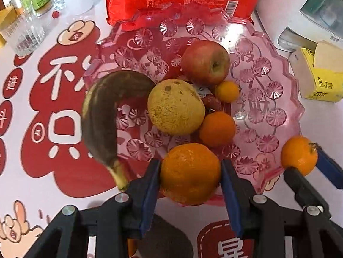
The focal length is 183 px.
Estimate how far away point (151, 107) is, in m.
0.185
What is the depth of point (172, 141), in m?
0.237
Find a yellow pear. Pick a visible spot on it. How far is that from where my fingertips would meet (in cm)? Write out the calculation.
Where the fingertips would meet: at (187, 166), depth ≈ 13.1 cm
Yellow pear: at (175, 107), depth ≈ 17.7 cm
Forward = object depth - fingertip depth = 17.7 - 13.1 = 4.6 cm
Right of the fingertips ≈ -1.2 cm
Down from the fingertips ≈ -4.6 cm
Straight-line distance = √(forward² + right² + down²) = √(4.6² + (-1.2)² + (-4.6)²) = 6.6 cm
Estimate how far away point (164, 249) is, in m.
0.146
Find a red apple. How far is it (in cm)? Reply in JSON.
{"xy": [205, 62], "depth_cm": 22.2}
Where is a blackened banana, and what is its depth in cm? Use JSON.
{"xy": [106, 112], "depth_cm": 13.9}
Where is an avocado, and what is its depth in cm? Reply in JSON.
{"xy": [165, 252], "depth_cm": 14.5}
